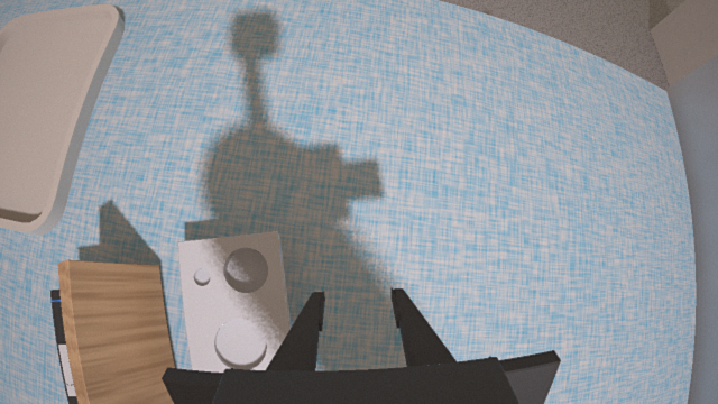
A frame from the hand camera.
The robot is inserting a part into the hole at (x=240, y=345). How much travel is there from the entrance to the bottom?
around 0.5 centimetres
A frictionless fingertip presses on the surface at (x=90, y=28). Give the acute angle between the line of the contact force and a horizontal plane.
around 90 degrees
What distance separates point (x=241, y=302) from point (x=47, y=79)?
around 28.7 centimetres
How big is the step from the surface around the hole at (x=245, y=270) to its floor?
around 1.1 centimetres
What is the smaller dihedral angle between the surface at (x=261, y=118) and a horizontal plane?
around 0 degrees
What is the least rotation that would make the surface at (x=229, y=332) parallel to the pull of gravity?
around 90 degrees
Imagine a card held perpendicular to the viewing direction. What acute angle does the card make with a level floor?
around 17 degrees
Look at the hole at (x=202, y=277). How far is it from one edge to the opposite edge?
around 1.1 centimetres
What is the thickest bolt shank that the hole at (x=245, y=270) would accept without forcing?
around 2.9 centimetres
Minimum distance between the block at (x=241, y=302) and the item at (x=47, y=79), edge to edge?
around 11.8 centimetres
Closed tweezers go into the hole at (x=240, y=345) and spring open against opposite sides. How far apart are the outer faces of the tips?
around 3.3 centimetres
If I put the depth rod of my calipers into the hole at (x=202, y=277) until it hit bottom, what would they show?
around 0.4 centimetres
